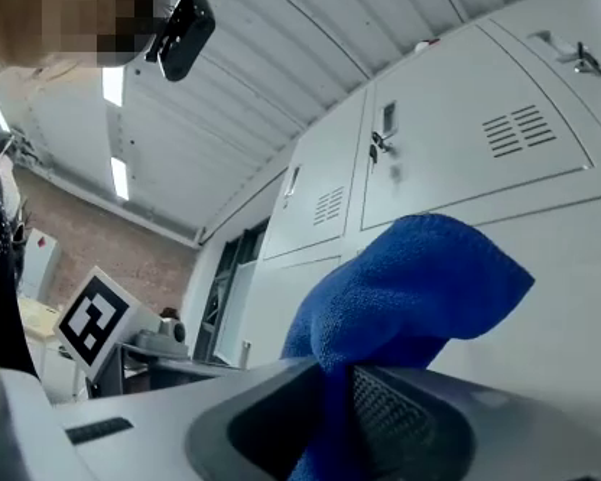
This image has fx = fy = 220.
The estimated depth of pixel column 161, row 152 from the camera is 259.0 centimeters.
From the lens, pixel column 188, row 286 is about 440.1 centimeters away.
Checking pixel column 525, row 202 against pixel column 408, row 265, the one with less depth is pixel column 408, row 265.
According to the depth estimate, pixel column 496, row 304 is 7.0 centimeters from the camera.
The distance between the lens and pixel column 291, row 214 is 49.2 centimeters.
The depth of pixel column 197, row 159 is 264.1 centimeters.
